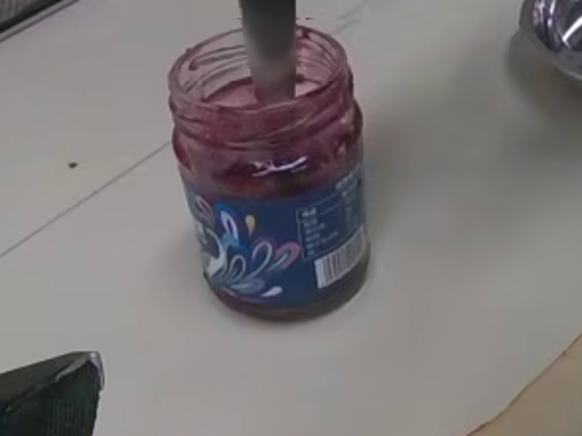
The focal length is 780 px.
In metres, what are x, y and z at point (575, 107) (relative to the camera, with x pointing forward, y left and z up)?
(0.335, -0.121, 0.047)

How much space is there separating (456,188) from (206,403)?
0.130 metres

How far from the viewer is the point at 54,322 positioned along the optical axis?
267 mm

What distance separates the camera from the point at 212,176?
0.724ft

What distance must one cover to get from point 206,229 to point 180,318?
0.136ft

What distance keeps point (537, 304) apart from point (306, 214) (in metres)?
0.083

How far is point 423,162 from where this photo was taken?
315 millimetres

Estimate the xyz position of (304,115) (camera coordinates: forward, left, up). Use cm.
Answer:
(21.2, -0.4, 2.7)

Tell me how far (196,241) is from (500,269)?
110 mm

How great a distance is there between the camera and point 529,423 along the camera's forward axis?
0.195m

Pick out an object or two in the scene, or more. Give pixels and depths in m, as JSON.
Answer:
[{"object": "spoon", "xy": [265, 40], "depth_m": 0.226}]

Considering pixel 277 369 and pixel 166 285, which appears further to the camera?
pixel 166 285

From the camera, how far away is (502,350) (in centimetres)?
23.4

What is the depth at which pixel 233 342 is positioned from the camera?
24.9 centimetres

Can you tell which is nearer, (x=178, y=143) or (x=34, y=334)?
(x=178, y=143)

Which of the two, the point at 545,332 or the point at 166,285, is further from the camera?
the point at 166,285

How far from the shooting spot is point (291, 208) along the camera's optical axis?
223mm

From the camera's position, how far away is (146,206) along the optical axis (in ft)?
1.029
